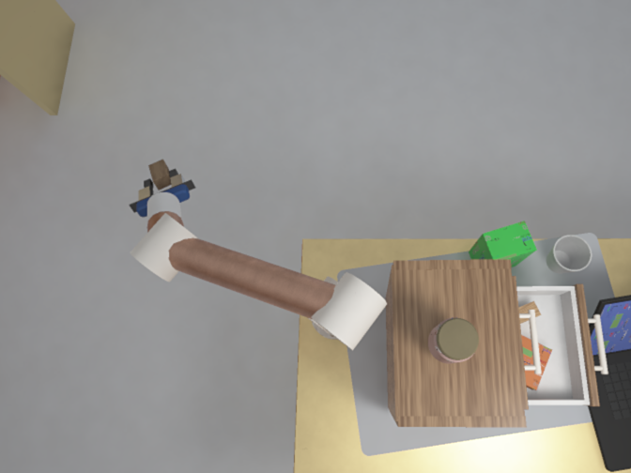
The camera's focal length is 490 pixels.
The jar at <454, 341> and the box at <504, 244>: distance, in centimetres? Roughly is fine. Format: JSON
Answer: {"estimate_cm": 40}
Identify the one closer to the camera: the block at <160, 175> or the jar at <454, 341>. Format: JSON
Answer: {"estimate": "jar"}
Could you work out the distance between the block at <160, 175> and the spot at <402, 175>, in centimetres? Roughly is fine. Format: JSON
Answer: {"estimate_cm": 116}
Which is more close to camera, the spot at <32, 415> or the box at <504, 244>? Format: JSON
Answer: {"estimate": "box at <504, 244>"}
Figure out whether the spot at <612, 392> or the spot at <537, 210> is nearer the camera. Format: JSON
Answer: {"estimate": "spot at <612, 392>"}
